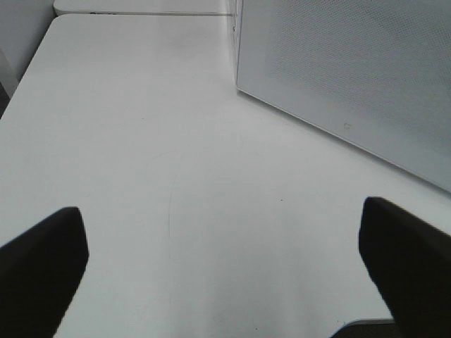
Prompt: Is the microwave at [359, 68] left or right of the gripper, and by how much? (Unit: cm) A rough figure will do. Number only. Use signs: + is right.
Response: +15

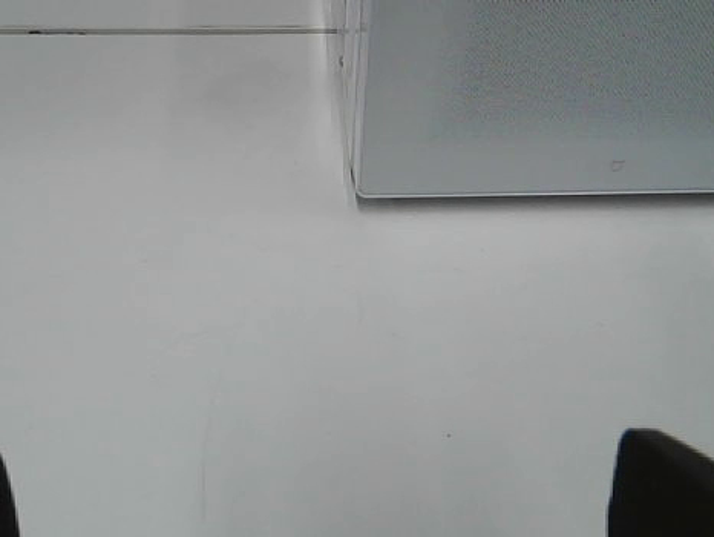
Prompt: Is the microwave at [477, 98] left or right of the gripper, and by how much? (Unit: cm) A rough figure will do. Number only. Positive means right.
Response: +11

